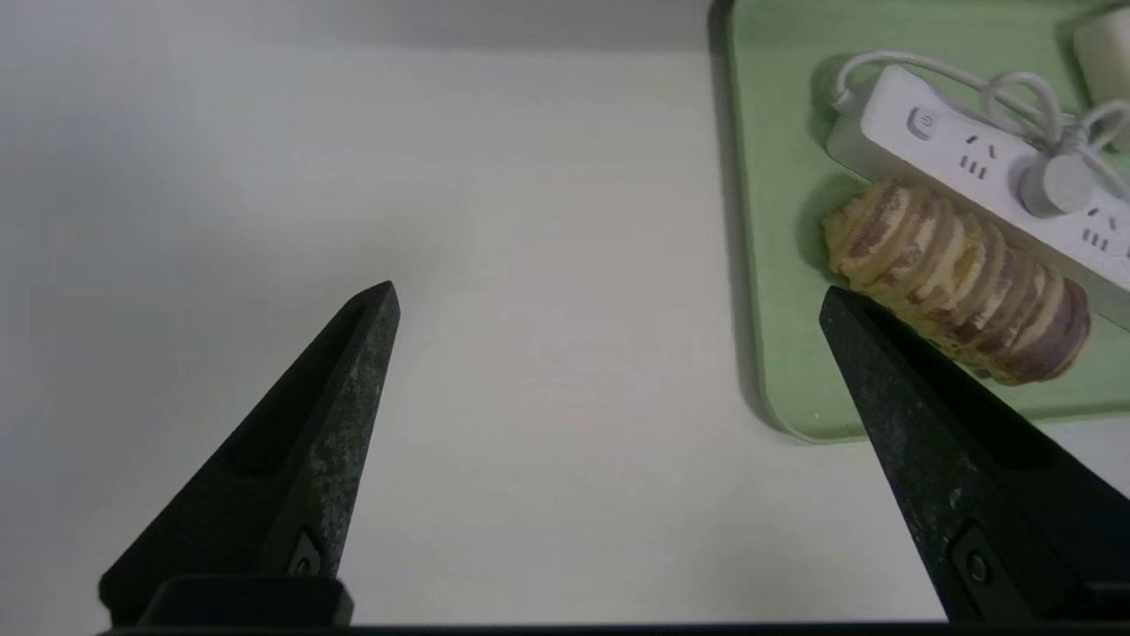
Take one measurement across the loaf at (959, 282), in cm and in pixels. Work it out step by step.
Physical span ≈ 14.8 cm
Edge pixels: (846, 205), (1074, 361)
Span in the image = √((1074 − 846)² + (361 − 205)²) = 276 px
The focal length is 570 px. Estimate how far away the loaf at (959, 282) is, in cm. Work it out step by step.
Distance = focal length × physical span / span in the image = 570 × 14.8 / 276 = 30.6 cm
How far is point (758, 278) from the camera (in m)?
0.31
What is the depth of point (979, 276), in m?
0.29
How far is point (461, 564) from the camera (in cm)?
27.5
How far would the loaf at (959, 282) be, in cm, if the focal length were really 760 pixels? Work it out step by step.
Distance = focal length × physical span / span in the image = 760 × 14.8 / 276 = 40.8 cm
